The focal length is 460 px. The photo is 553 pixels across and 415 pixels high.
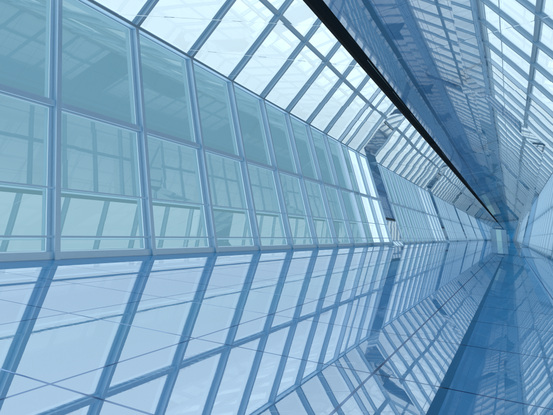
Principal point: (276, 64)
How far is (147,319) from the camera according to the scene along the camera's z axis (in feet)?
9.76

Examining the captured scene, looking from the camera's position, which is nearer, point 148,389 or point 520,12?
point 148,389

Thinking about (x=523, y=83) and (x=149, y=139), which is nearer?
(x=523, y=83)

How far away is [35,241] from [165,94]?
20.2 m

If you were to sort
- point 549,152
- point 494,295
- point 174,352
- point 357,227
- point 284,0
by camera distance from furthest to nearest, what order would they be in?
point 357,227, point 549,152, point 284,0, point 494,295, point 174,352

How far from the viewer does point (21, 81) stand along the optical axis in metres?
53.6

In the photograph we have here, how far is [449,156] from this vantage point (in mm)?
18256

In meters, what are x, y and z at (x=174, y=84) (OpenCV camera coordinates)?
(-10.74, 2.06, 47.99)

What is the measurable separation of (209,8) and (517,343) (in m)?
6.01

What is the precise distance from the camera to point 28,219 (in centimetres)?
4828

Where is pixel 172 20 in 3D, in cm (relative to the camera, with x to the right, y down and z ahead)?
(-201, -85, 880)

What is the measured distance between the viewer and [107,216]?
4531cm

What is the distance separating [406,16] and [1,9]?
60.4m

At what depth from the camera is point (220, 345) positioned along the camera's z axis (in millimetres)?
2455

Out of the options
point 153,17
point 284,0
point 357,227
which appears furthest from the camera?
point 357,227

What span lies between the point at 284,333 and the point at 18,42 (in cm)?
6065

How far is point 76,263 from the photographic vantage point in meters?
5.82

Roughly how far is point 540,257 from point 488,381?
733 inches

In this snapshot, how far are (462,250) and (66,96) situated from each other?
149ft

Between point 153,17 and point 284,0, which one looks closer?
point 284,0

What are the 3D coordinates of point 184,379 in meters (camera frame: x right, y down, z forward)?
(-0.38, 1.31, 1.90)

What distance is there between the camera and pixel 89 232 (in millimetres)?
45537

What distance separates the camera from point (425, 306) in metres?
4.19
